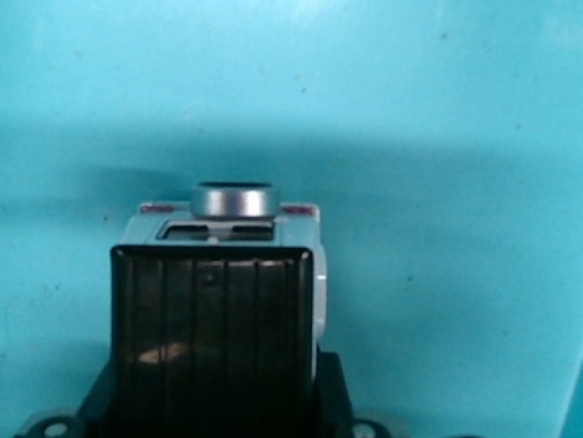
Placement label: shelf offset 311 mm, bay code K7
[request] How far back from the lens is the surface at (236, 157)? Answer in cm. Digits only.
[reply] 16.9
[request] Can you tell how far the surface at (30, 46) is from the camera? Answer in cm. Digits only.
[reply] 15.5
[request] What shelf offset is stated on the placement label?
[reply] The stated shelf offset is 311 mm.
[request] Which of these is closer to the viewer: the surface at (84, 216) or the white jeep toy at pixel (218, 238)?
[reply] white jeep toy at pixel (218, 238)
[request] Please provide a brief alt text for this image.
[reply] A black ribbed gripper is positioned over a pale object against a plain cyan background.
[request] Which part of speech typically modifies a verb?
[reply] An adverb
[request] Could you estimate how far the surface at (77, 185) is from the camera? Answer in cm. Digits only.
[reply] 16.7
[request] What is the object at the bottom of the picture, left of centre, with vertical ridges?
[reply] It is a black ribbed part that appears to belong to the gripper.
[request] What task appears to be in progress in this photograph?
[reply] A gripper appears to be picking up or setting down an object on a cyan surface.
